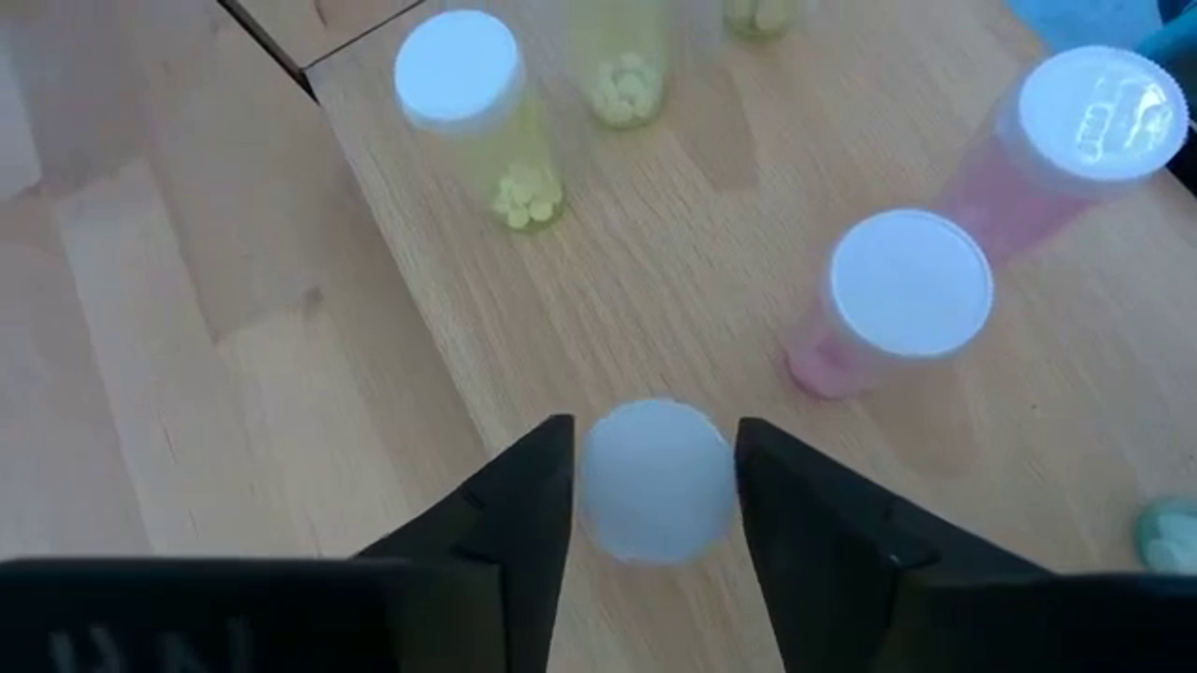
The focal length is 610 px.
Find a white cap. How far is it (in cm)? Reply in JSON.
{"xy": [459, 62], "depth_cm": 12.4}
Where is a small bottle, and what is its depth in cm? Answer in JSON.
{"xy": [900, 311], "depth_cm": 10.0}
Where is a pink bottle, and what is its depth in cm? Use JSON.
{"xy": [1081, 131], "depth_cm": 10.3}
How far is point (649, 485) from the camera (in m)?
0.099
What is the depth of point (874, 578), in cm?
6.0
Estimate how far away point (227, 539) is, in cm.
21.7
